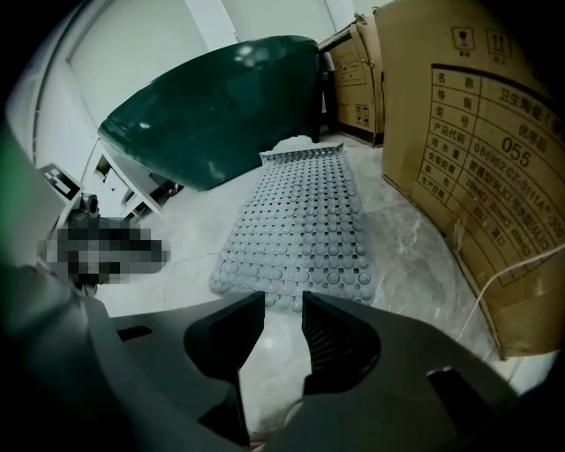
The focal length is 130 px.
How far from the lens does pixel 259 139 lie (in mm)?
536

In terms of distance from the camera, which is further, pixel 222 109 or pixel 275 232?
pixel 222 109

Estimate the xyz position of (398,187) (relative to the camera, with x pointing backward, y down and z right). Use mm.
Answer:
(-291, -105, 314)

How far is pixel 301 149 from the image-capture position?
0.487m

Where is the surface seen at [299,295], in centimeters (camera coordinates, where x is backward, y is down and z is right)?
(-21.8, 12.1, 2.9)

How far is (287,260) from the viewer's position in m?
0.268

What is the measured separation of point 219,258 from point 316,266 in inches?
9.76

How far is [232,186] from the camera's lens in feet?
1.948

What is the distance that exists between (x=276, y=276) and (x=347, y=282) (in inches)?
5.15

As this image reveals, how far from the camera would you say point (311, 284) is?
0.735 feet

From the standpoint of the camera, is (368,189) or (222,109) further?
(222,109)

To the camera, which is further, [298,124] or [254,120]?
[298,124]

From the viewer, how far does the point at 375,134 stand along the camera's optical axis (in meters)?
0.427

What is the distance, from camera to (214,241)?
0.382 m

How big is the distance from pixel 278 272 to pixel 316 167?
0.403 meters

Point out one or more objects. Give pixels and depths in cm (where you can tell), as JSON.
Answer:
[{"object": "cardboard box", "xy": [478, 151]}, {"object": "dark green tub", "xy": [220, 107], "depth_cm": 38.1}]

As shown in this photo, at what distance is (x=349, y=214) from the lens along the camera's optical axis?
0.297 m

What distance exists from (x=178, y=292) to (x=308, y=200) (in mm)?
450
